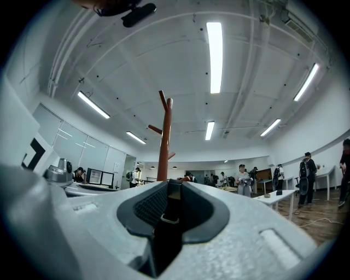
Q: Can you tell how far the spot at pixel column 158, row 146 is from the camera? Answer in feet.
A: 16.1 ft
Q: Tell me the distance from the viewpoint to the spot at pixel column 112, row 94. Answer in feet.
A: 7.5 ft
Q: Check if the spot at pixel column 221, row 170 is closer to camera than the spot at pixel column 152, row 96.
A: No
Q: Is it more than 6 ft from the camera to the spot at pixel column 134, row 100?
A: Yes
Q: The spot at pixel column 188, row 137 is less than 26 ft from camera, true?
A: Yes
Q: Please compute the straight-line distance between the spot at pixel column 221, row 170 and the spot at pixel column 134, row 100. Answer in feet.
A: 21.5 ft
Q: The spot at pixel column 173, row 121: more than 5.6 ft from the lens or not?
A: Yes
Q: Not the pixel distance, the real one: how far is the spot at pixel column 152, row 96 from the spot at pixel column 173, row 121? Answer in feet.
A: 4.8 ft
